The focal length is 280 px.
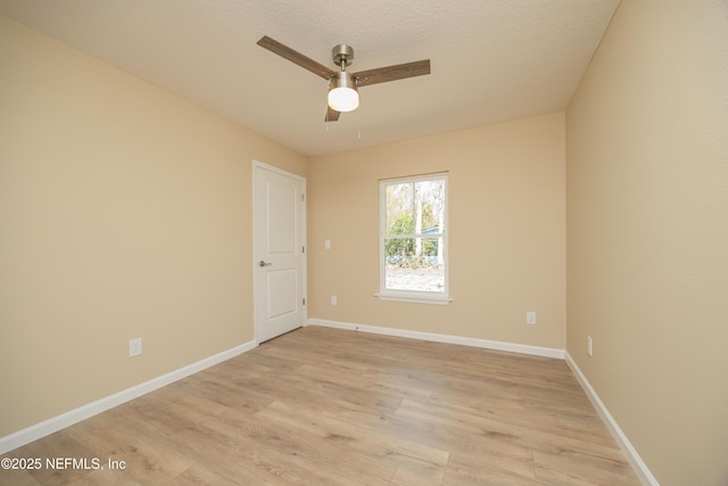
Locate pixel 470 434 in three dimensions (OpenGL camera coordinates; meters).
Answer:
(0.65, -1.17, -1.69)

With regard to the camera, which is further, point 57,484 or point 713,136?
point 57,484

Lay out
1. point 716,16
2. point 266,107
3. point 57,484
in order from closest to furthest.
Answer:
point 716,16, point 57,484, point 266,107

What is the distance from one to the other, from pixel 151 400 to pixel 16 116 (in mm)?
2038

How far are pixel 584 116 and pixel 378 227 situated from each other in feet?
7.59

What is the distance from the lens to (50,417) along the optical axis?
5.66 feet

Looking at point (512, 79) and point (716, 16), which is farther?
point (512, 79)

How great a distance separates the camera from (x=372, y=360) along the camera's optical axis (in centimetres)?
282

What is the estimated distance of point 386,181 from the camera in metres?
3.71

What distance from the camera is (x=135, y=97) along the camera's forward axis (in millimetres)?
2172

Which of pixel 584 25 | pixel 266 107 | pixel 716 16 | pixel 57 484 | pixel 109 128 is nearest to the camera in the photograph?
pixel 716 16

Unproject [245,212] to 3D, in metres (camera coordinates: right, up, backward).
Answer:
(-1.35, 0.35, -3.14)

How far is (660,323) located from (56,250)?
10.9 feet

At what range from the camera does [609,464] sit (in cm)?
143

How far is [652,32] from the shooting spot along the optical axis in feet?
4.10

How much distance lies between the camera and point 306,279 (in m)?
4.11

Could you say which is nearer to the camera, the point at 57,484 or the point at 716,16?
the point at 716,16

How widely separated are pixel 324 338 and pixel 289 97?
272 centimetres

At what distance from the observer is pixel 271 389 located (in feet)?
7.40

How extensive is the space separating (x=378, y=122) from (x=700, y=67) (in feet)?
7.72

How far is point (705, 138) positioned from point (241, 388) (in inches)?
118

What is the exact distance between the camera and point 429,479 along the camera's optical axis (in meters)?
1.35

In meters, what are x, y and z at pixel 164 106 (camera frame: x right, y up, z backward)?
(-1.71, 1.17, -2.37)
